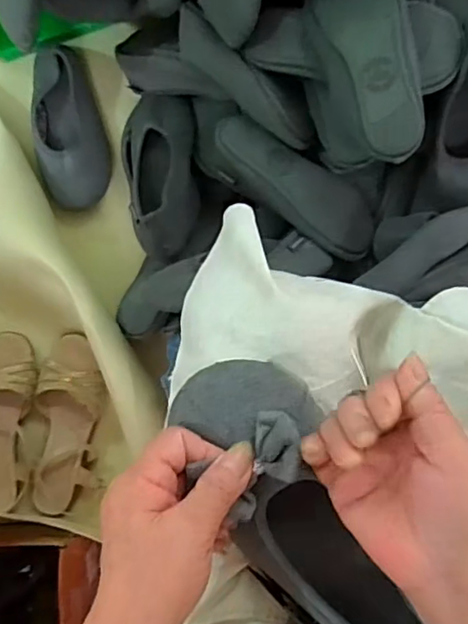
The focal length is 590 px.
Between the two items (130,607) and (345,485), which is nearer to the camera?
(130,607)

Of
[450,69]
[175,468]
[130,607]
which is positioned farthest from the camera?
[450,69]

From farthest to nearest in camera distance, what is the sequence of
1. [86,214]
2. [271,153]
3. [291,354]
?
1. [86,214]
2. [271,153]
3. [291,354]

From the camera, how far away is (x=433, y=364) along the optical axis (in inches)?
15.46

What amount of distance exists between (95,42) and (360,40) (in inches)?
17.78

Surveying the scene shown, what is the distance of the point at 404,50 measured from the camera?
0.628 meters

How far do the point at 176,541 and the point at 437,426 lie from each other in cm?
14.1

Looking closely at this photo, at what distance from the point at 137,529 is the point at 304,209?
0.527 m

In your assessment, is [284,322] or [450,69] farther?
[450,69]

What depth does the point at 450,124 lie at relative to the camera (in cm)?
71.1

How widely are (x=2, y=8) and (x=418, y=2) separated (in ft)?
1.483

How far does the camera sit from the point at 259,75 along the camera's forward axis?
70.6cm

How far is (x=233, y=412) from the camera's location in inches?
13.46

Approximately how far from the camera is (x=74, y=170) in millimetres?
828

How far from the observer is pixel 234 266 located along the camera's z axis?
17.58 inches

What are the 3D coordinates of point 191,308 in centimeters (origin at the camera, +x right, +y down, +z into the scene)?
(-3.4, -0.2, 47.2)

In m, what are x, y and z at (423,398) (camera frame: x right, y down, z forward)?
(0.096, 0.044, 0.292)

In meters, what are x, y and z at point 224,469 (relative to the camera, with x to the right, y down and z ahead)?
(-0.005, 0.086, 0.315)

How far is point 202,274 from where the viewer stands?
0.476m

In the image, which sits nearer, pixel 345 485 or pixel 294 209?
pixel 345 485

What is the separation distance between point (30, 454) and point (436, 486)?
2.176ft

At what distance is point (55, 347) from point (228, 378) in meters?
0.557

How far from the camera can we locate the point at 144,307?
0.728m
